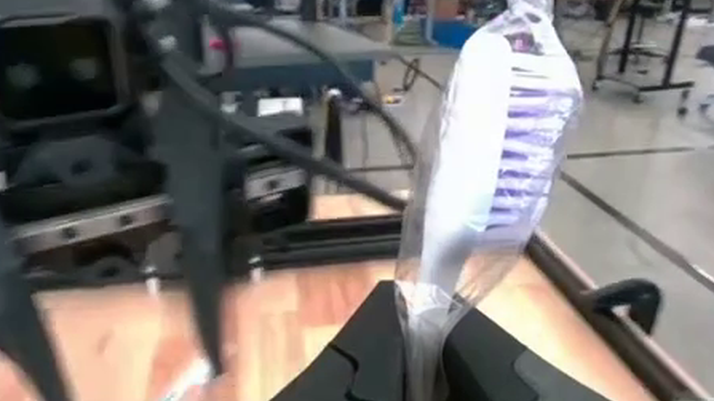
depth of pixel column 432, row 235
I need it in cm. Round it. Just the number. 8
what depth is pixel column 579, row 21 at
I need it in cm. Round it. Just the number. 504
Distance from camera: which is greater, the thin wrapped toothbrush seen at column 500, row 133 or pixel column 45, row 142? pixel column 45, row 142
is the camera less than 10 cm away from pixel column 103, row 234 no
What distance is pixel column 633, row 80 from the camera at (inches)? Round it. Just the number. 187
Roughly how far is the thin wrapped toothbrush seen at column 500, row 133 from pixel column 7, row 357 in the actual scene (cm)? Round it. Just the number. 14
